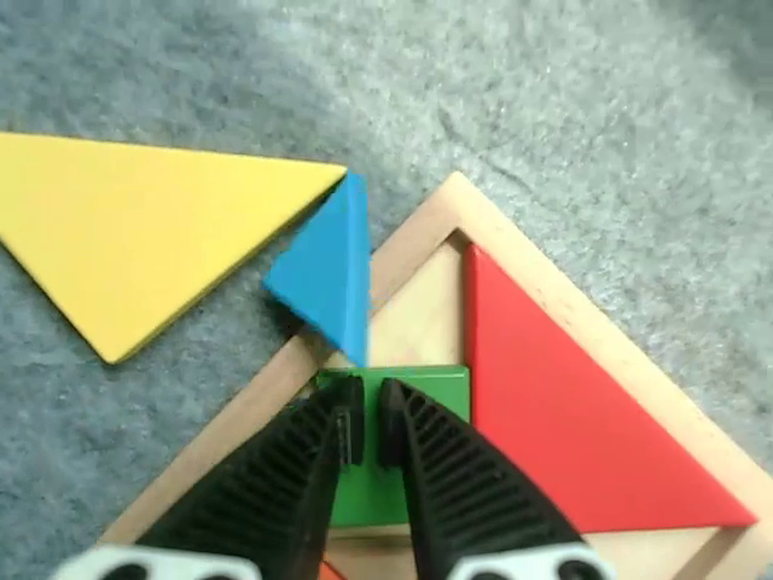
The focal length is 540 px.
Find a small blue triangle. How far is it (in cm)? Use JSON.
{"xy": [324, 272], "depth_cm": 11.6}
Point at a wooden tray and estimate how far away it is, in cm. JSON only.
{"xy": [544, 289], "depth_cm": 12.6}
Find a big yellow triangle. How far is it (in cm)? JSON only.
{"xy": [146, 231], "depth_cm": 12.0}
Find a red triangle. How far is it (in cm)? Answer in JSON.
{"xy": [568, 412], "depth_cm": 12.6}
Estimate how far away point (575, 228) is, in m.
0.136
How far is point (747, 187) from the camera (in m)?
0.139
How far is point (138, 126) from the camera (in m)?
0.128
